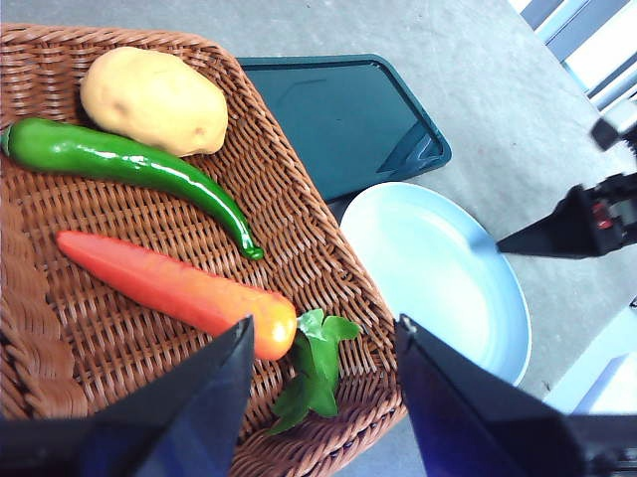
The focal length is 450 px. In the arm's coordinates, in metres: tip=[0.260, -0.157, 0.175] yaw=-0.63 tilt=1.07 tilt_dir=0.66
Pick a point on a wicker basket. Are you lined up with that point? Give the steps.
Wicker basket: pixel (328, 278)
Going straight down, the gripper lands at: (195, 447)
Gap right in the picture: about 0.060 m
Gap up in the picture: about 0.099 m
Picture right, in the arm's axes = (cos(yaw), sin(yaw)) = (cos(-0.63), sin(-0.63)) = (0.808, -0.589)
Picture up, in the arm's axes = (-sin(yaw), cos(yaw)) = (0.589, 0.808)
Move = gap right * picture right + gap up * picture up = 0.060 * (0.808, -0.589) + 0.099 * (0.589, 0.808) = (0.107, 0.045) m
Goal = tip + move = (0.260, -0.157) + (0.107, 0.045) = (0.367, -0.112) m
Length of the move = sqrt(0.107^2 + 0.045^2) = 0.116 m
Lined up (within 0.02 m)? 0.116 >= 0.02, so no
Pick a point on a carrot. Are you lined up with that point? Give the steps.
Carrot: pixel (174, 292)
Going straight down, the gripper lands at: (195, 447)
Gap right in the picture: about -0.033 m
Gap up in the picture: about 0.066 m
Picture right, in the arm's axes = (cos(yaw), sin(yaw)) = (cos(-0.63), sin(-0.63)) = (0.808, -0.589)
Picture up, in the arm's axes = (-sin(yaw), cos(yaw)) = (0.589, 0.808)
Move = gap right * picture right + gap up * picture up = -0.033 * (0.808, -0.589) + 0.066 * (0.589, 0.808) = (0.012, 0.073) m
Goal = tip + move = (0.260, -0.157) + (0.012, 0.073) = (0.272, -0.084) m
Length of the move = sqrt(0.012^2 + 0.073^2) = 0.074 m
Lined up (within 0.02 m)? 0.074 >= 0.02, so no
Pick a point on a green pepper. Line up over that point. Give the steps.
Green pepper: pixel (130, 165)
Going straight down, the gripper lands at: (195, 447)
Gap right in the picture: about -0.074 m
Gap up in the picture: about 0.146 m
Picture right, in the arm's axes = (cos(yaw), sin(yaw)) = (cos(-0.63), sin(-0.63)) = (0.808, -0.589)
Picture up, in the arm's axes = (-sin(yaw), cos(yaw)) = (0.589, 0.808)
Move = gap right * picture right + gap up * picture up = -0.074 * (0.808, -0.589) + 0.146 * (0.589, 0.808) = (0.026, 0.162) m
Goal = tip + move = (0.260, -0.157) + (0.026, 0.162) = (0.286, 0.005) m
Length of the move = sqrt(0.026^2 + 0.162^2) = 0.164 m
Lined up before moving (within 0.02 m)? 0.164 >= 0.02, so no
